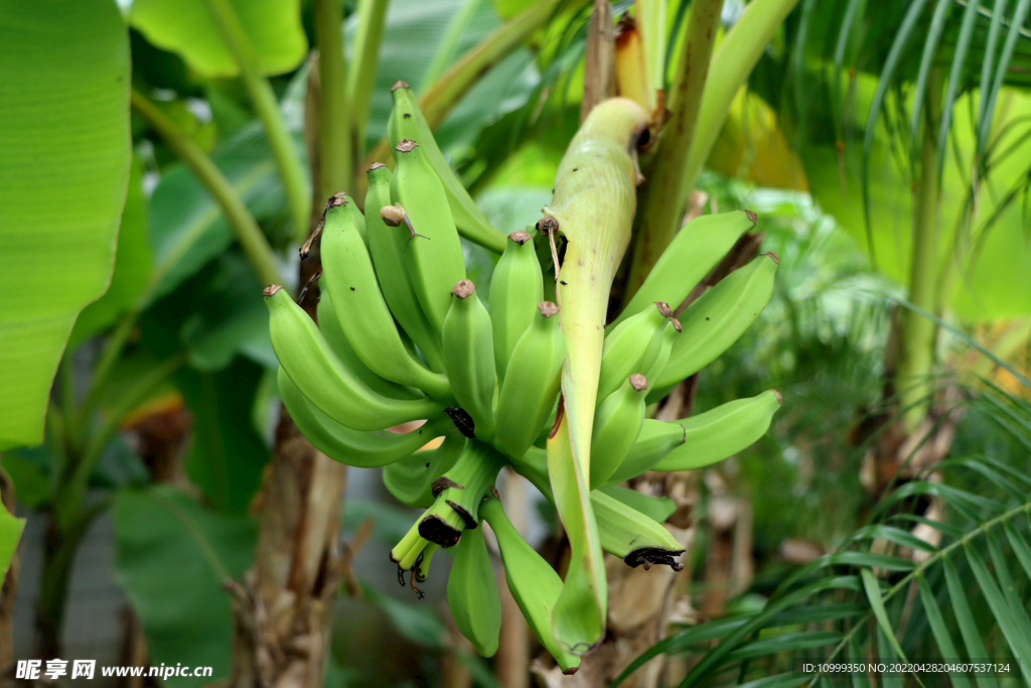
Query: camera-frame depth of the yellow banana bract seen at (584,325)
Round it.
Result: Roughly 17 inches.
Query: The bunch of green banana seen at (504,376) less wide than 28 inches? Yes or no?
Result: Yes.
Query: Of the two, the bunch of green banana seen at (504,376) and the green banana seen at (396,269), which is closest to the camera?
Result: The bunch of green banana.
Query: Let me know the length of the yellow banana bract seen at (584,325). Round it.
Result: Roughly 13 inches.
